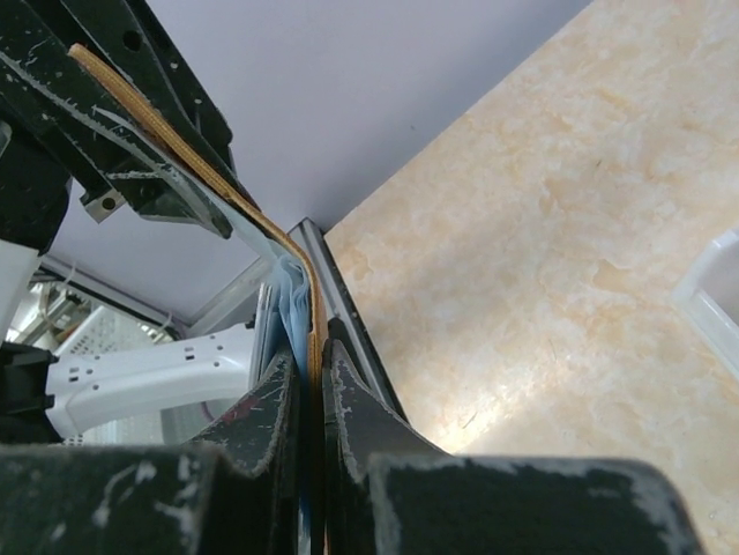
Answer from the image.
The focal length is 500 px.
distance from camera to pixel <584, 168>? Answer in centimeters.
The depth is 55.1 cm.

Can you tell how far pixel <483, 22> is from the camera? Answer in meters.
I'd say 0.678 m.

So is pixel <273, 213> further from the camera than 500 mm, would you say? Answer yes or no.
yes

